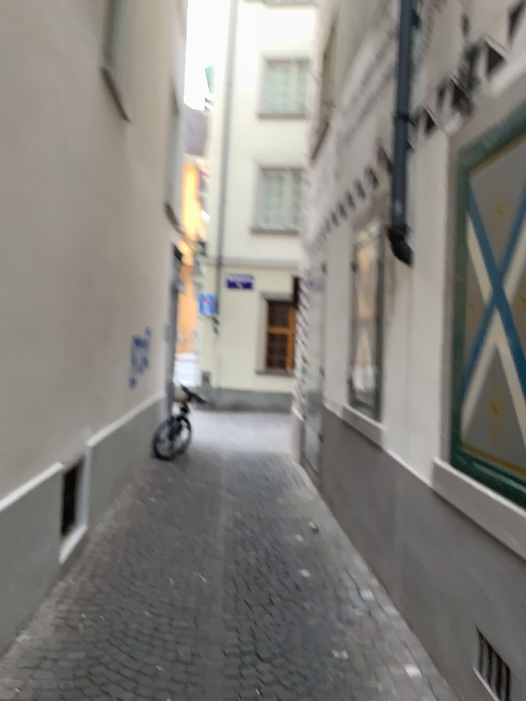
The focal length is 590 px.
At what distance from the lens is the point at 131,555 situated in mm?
4168

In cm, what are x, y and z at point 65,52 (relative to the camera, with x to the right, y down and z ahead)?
(-115, -172, 342)

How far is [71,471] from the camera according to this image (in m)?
4.01

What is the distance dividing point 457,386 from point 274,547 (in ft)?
8.03

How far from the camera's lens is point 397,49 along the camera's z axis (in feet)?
11.8

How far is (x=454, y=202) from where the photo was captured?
2.75 m

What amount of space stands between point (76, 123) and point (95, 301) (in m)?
1.34

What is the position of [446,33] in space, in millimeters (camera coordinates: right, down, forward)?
(919, -1591, 2982)

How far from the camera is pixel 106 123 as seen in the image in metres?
4.70

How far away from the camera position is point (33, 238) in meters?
2.96

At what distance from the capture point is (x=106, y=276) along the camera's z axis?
488 cm

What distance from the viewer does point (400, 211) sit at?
3.51 meters

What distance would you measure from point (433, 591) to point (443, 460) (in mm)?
665

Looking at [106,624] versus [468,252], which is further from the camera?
[106,624]

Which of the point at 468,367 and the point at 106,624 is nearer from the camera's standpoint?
the point at 468,367

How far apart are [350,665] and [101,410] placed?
2836 millimetres

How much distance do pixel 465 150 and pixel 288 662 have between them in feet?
8.47

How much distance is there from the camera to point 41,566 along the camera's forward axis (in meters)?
3.34

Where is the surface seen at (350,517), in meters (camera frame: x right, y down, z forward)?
(0.71, 1.39, 4.86)

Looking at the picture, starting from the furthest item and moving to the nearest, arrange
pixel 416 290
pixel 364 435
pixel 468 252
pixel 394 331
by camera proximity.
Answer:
pixel 364 435 → pixel 394 331 → pixel 416 290 → pixel 468 252

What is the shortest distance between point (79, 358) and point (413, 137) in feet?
8.46

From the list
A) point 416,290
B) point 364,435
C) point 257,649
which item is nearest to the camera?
point 257,649

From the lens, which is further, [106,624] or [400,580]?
[400,580]
